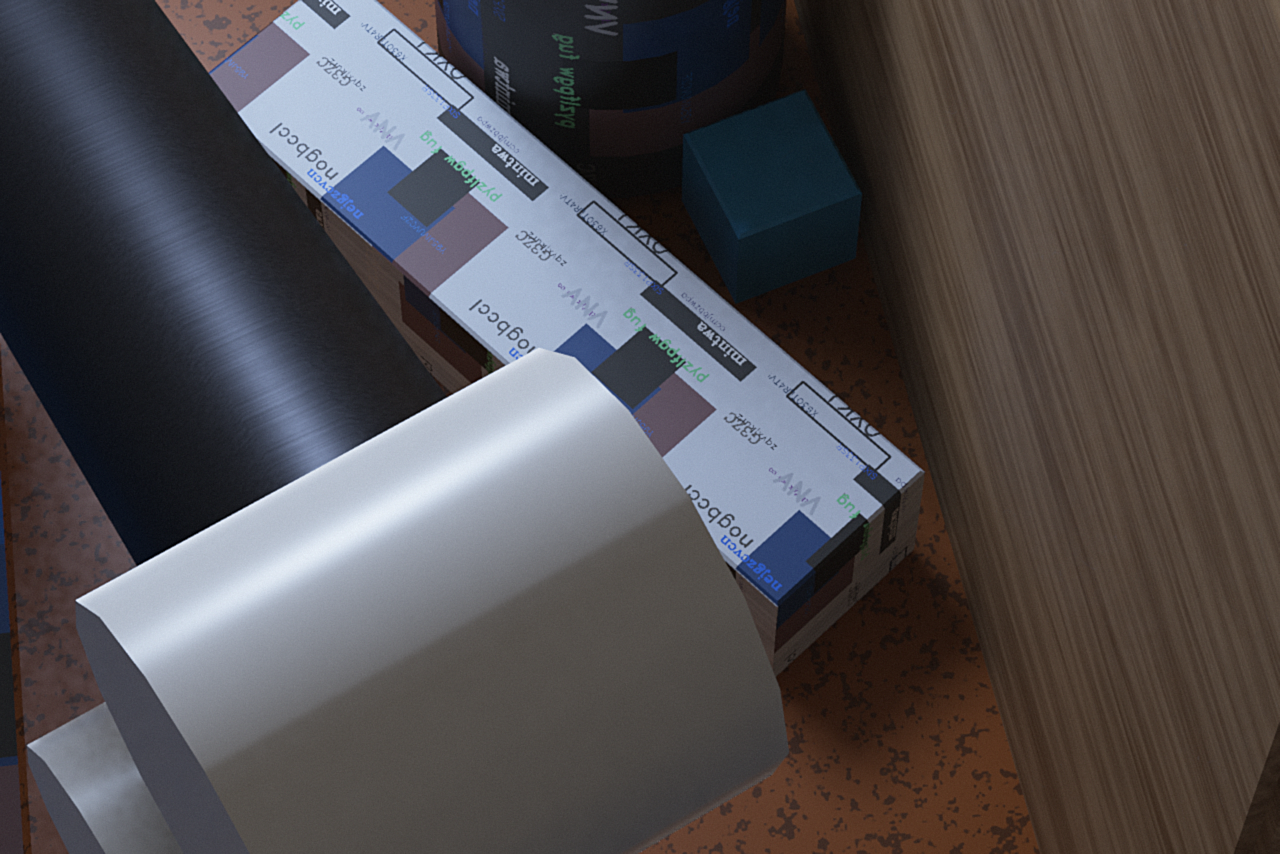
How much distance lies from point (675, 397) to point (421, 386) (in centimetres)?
31.7

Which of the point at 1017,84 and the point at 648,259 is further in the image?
the point at 648,259

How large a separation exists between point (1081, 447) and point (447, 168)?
0.686ft

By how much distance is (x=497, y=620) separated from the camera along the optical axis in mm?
511

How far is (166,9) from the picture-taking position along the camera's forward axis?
0.98m

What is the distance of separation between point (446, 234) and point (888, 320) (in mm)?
107

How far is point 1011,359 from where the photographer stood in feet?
2.63

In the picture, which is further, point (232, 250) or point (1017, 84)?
point (1017, 84)

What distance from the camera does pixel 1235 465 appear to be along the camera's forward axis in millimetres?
644

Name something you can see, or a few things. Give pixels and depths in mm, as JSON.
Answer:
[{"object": "box", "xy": [580, 286], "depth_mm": 895}]

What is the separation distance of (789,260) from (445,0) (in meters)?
0.10

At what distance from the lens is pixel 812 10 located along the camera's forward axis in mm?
954

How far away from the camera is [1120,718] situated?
766 millimetres

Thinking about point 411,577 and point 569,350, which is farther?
point 569,350

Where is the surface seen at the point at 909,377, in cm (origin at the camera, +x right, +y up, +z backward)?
(6.1, 1.1, -92.0)

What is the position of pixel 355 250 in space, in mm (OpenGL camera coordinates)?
(-64, 40, -911)

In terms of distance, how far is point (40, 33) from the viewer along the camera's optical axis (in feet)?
2.10

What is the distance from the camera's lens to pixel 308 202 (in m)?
0.91
